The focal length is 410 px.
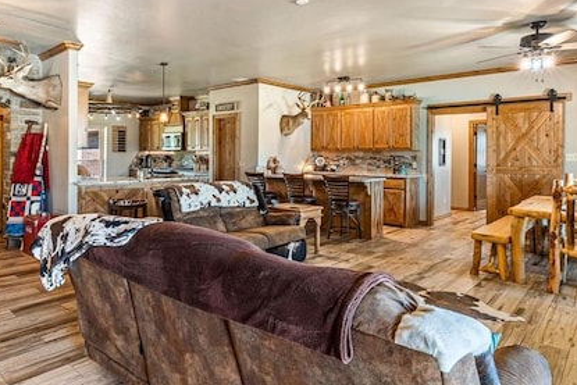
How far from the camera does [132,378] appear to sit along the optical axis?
222 cm

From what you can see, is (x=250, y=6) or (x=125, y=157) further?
(x=125, y=157)

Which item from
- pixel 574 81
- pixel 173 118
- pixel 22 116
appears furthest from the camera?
pixel 173 118

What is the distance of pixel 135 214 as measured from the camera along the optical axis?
229 inches

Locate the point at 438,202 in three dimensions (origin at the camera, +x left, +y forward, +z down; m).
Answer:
(-3.03, 8.77, 0.16)

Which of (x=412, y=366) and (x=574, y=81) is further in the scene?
(x=574, y=81)

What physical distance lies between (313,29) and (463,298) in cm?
320

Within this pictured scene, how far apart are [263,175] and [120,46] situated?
2.92 metres

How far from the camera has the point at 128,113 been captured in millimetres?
9702

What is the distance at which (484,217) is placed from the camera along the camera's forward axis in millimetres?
9109

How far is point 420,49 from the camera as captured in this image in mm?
5677

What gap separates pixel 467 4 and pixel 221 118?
5319 mm

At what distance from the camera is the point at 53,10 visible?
382 cm

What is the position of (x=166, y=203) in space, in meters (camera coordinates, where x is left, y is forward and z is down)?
(1.24, 4.07, 0.11)

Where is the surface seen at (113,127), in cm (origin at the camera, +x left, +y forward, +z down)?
(481, 1076, -180)

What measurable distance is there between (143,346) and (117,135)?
9.96 meters

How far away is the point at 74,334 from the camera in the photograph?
2.96 m

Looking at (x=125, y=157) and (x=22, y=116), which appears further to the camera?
(x=125, y=157)

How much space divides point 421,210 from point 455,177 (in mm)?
2854

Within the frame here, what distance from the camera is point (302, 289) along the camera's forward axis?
1.24 m

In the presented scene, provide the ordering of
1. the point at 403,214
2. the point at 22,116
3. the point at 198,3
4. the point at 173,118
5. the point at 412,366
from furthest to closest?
the point at 173,118, the point at 403,214, the point at 22,116, the point at 198,3, the point at 412,366

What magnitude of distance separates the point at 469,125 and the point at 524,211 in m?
6.22

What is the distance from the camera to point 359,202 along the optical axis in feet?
21.6
